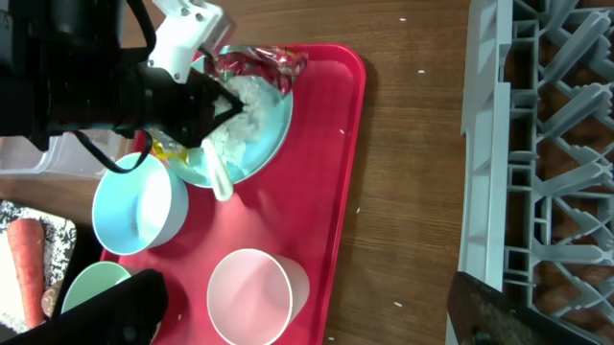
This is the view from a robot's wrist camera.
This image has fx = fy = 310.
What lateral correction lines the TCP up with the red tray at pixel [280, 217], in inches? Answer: 1.1in left
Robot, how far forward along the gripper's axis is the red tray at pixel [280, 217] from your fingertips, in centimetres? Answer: 22.0cm
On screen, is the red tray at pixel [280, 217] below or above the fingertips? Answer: above
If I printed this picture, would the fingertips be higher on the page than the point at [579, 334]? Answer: yes
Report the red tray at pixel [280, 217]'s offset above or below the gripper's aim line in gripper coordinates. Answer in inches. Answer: 4.6in down
